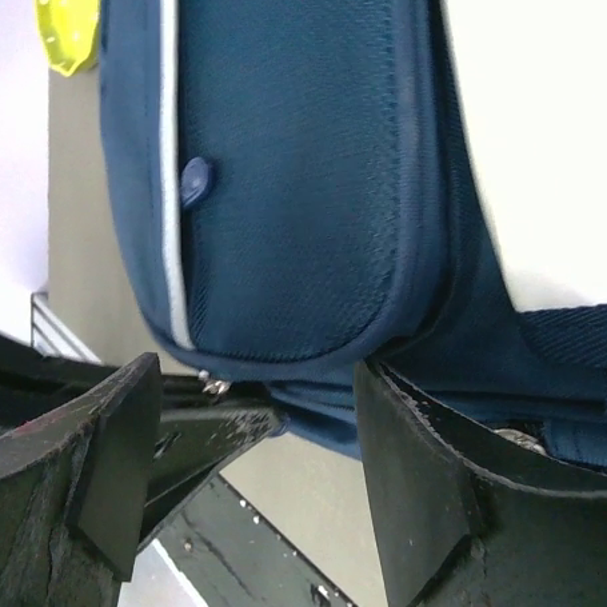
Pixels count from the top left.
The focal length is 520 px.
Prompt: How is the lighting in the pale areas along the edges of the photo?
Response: They are very bright and look washed out.

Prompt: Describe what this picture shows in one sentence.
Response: A close-up from a gripper's camera shows dark jaws near a navy blue fabric item with a rounded pocket, a pale trim strip and a zipper, lying on a beige surface.

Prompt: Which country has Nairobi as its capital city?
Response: Nairobi is the capital of Kenya.

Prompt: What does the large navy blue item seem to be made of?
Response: Woven fabric

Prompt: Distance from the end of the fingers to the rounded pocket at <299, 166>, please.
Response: 57 millimeters

